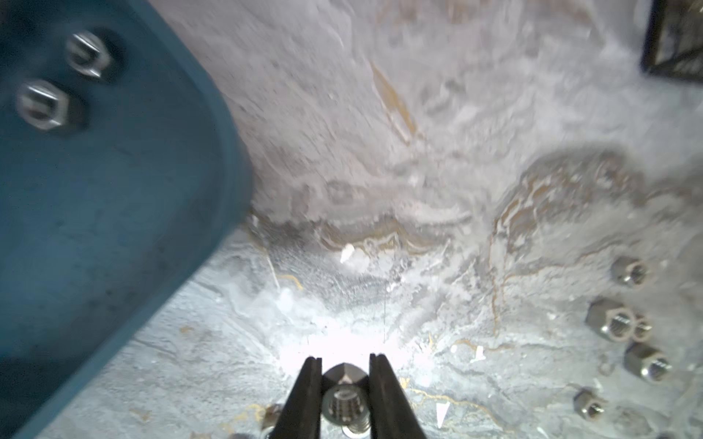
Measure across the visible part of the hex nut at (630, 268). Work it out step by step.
Real size ≈ 1.9 cm
Opposite edges: (625, 284), (634, 258)
Apparent size = sqrt((634 - 625)^2 + (284 - 258)^2) = 28 px
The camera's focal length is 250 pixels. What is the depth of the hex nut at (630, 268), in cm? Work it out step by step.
Depth = focal length * real size / apparent size = 250 * 1.9 / 28 = 17.0 cm
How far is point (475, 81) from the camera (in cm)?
15.7
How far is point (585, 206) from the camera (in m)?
0.171
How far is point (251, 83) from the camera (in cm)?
14.7
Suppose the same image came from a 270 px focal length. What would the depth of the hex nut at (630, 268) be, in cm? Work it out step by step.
Depth = focal length * real size / apparent size = 270 * 1.9 / 28 = 18.3 cm
